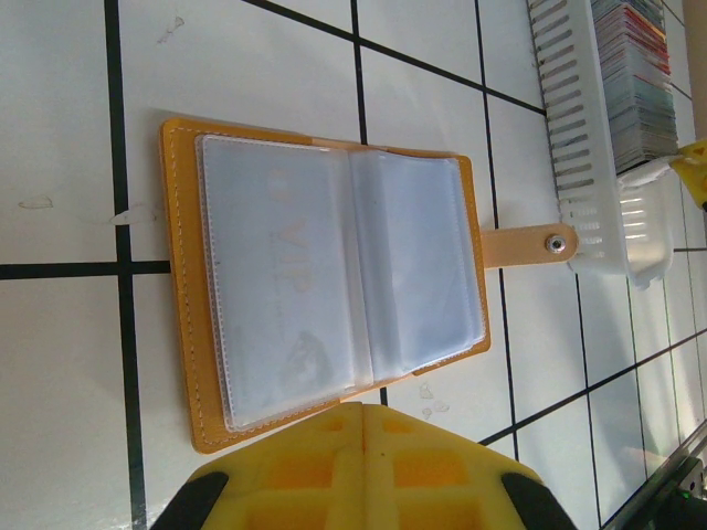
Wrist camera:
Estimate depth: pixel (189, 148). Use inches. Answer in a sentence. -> From the viewpoint of this photo, pixel (189, 148) is 5 inches away.
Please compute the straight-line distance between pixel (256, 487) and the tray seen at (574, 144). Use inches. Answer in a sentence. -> Pixel (256, 487) and the tray seen at (574, 144) are 12 inches apart.
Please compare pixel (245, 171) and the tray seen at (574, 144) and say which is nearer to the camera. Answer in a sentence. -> For pixel (245, 171) versus the tray seen at (574, 144), closer to the camera is pixel (245, 171).
